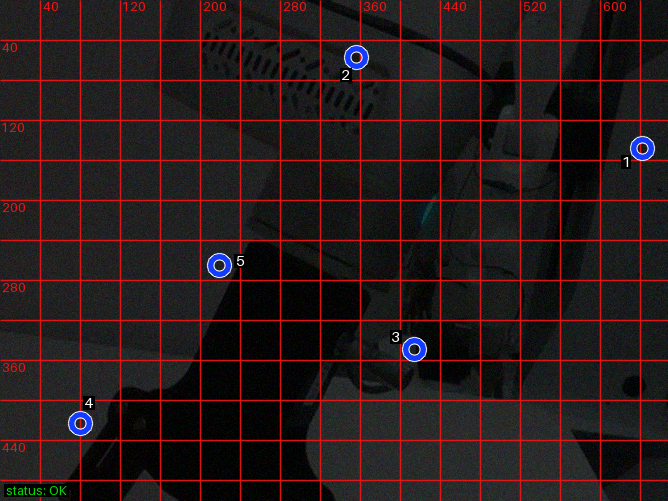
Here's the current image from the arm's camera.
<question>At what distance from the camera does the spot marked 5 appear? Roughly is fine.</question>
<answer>75 cm</answer>
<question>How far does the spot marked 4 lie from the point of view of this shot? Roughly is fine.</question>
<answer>62 cm</answer>
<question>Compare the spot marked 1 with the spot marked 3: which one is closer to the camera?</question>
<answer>the spot marked 1</answer>
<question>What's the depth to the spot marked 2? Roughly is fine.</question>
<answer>32 cm</answer>
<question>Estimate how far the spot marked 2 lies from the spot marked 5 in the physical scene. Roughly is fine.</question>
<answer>44 cm</answer>
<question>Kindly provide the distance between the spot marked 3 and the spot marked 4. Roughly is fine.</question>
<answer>162 cm</answer>
